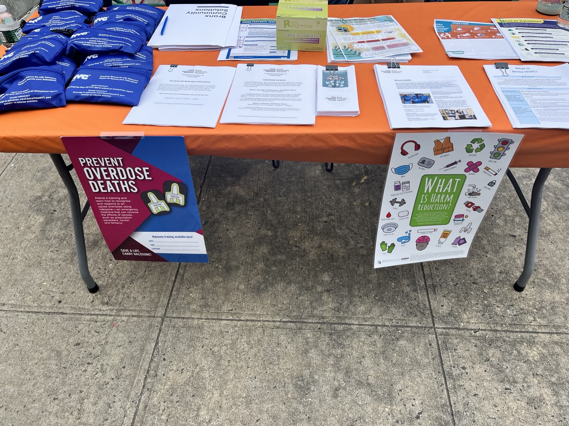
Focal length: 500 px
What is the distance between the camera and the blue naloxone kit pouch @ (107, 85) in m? 1.13
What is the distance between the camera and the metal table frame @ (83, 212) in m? 1.43
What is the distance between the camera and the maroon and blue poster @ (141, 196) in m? 1.22
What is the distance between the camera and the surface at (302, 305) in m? 1.46
